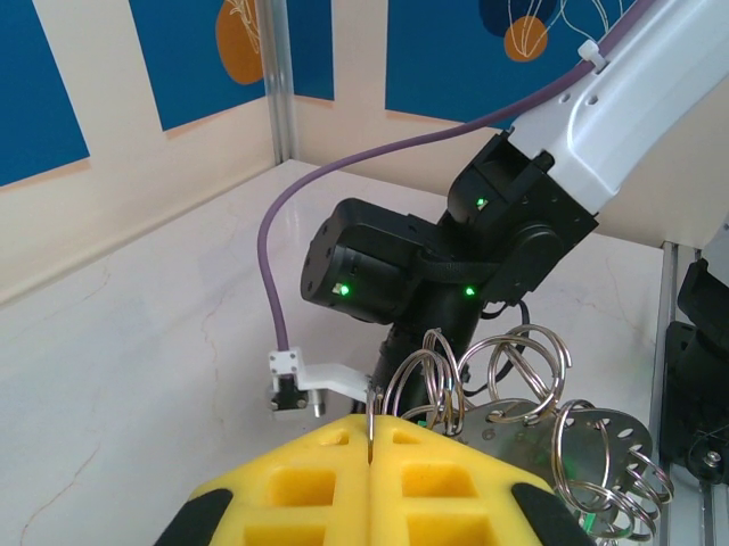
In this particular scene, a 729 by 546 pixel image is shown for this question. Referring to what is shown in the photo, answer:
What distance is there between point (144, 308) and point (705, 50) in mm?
576

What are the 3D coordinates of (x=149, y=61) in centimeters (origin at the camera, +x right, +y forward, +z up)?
(-32.1, 66.2, 31.4)

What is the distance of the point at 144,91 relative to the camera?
669mm

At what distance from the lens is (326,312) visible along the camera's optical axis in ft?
1.796

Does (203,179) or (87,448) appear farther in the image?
(203,179)

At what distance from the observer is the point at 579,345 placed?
499 millimetres

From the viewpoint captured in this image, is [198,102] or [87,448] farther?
[198,102]

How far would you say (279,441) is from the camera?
0.402 meters

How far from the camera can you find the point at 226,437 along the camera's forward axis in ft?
1.331

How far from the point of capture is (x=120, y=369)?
1.547ft

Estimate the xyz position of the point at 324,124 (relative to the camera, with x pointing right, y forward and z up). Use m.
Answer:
(-0.083, 0.901, 0.298)

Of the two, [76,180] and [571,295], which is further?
[76,180]

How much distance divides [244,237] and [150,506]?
1.363 ft

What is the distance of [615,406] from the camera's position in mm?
431

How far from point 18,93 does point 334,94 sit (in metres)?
0.496

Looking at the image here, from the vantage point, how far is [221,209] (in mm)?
765

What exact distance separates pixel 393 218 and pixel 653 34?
166 mm
